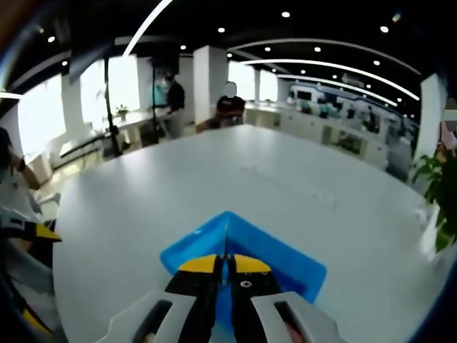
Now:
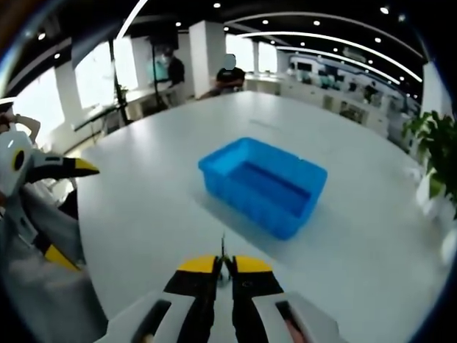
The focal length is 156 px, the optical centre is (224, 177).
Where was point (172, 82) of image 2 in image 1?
[171, 108]
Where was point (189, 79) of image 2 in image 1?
[189, 104]
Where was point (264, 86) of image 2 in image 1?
[264, 116]
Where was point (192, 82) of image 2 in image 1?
[192, 107]
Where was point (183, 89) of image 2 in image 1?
[182, 115]
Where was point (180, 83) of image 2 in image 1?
[179, 110]
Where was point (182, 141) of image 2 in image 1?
[160, 195]
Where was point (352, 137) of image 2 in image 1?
[357, 182]
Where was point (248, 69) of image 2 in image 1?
[248, 97]
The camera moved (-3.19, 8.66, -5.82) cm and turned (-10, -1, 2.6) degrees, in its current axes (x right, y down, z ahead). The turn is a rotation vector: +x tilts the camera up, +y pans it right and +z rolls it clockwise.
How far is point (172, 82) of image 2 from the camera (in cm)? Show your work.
In image 1: (171, 108)
Lens distortion: too large to triangulate
Estimated depth ≈ 191.9 cm
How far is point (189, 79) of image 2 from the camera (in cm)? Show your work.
In image 1: (189, 104)
Lens distortion: too large to triangulate
Estimated depth ≈ 366.3 cm
